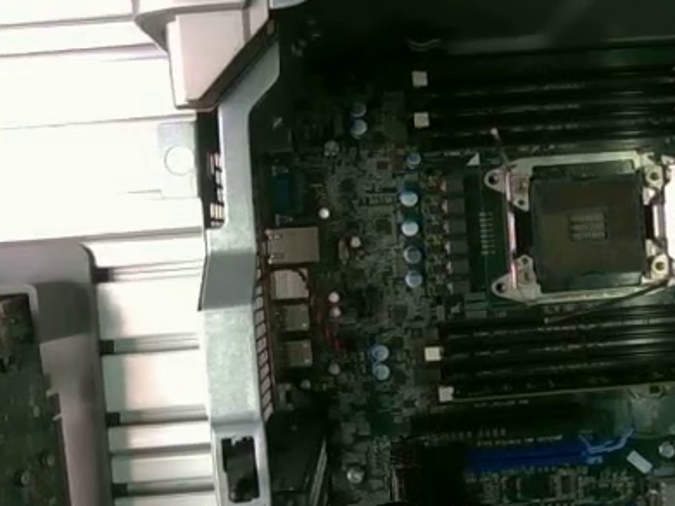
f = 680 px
### How far is point (261, 106) from me, looking through this camera, in millimeters? Return JSON.
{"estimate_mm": 227}

### Depth to point (320, 259), please. In millimeters, please. Return JSON.
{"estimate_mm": 352}

### What's the straight distance from point (643, 171) over to point (556, 4), in millimeters? Return JSON.
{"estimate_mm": 107}

### is the camera less than 100mm away from point (518, 477)
Return JSON.
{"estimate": false}

### Looking at this photo, what's the depth of point (556, 4), in millimeters? Return JSON.
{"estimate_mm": 283}

